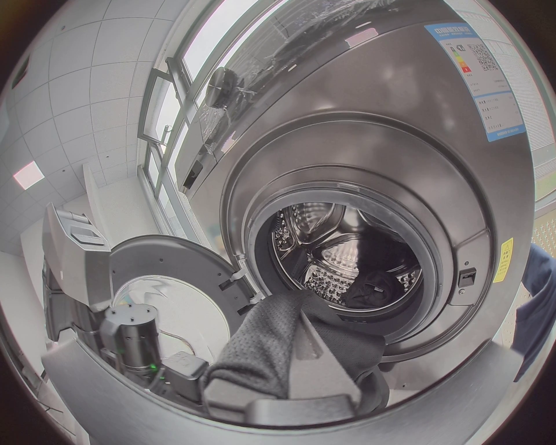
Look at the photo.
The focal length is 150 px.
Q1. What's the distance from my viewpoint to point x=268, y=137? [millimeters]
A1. 160 mm

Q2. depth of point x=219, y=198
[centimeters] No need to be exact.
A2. 27 cm

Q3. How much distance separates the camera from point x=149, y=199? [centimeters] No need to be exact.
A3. 279 cm

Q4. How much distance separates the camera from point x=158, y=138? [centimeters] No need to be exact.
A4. 202 cm

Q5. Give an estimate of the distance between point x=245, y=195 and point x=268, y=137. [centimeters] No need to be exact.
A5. 10 cm

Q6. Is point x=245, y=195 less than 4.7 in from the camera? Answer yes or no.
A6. no

